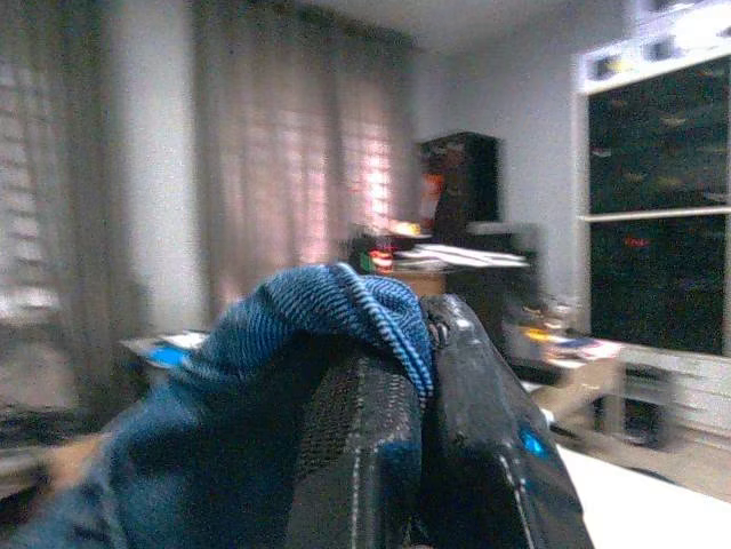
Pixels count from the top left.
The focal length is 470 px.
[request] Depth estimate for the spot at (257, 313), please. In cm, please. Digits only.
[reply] 8.4
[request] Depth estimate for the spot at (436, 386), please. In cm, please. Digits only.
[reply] 6.9
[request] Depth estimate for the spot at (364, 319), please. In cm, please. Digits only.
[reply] 7.0
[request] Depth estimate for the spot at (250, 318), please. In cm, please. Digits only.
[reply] 8.5
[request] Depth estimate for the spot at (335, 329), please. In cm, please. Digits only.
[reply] 7.2
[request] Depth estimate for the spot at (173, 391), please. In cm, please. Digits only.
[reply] 10.6
